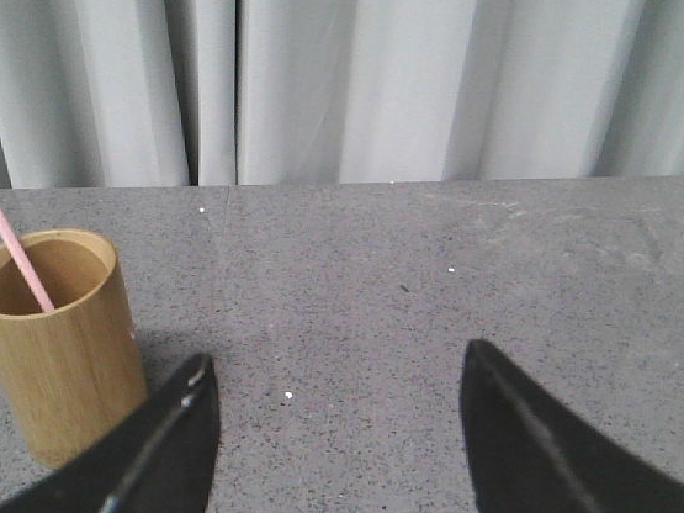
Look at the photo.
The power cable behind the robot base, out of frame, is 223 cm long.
Is the surface at column 228, row 422 set back farther from the camera than the bamboo cylinder at column 56, row 345? True or false?

true

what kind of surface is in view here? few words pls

speckled grey tabletop

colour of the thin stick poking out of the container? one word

pink

how far the surface at column 228, row 422 from the bamboo cylinder at column 56, row 345
No need to be exact. Reply in plain English.

They're about 14 cm apart.

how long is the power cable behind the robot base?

The power cable is 223 cm long.

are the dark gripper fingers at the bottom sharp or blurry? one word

blurry

